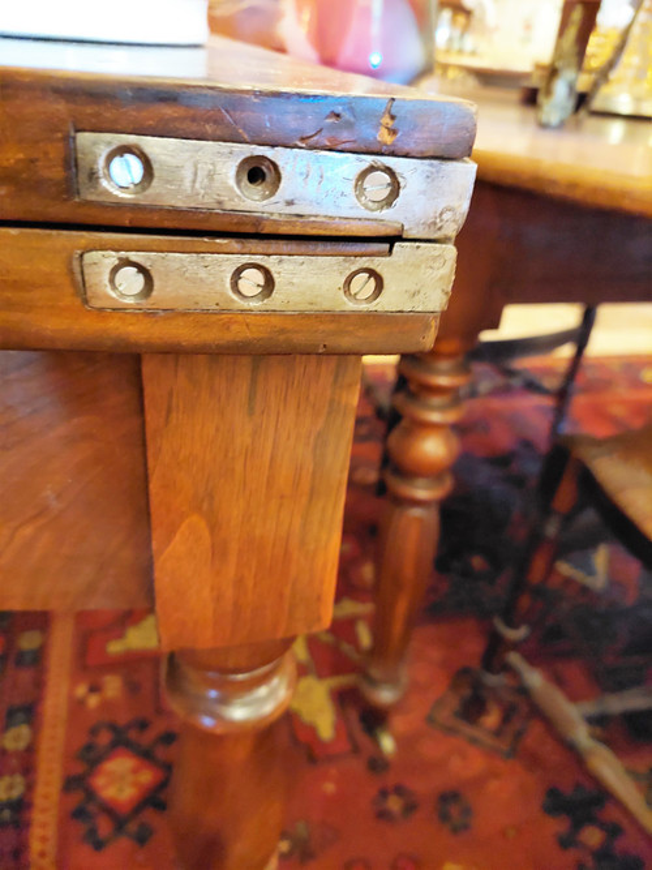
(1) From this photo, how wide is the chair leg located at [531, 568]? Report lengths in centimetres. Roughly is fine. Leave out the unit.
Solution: 4
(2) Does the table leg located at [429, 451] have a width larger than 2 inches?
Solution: yes
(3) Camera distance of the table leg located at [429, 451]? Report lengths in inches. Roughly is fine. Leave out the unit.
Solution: 43
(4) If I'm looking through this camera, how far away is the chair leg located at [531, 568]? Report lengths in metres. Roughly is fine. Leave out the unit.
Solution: 1.28
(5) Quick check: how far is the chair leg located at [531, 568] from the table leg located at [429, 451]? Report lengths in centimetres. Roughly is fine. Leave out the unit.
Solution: 29
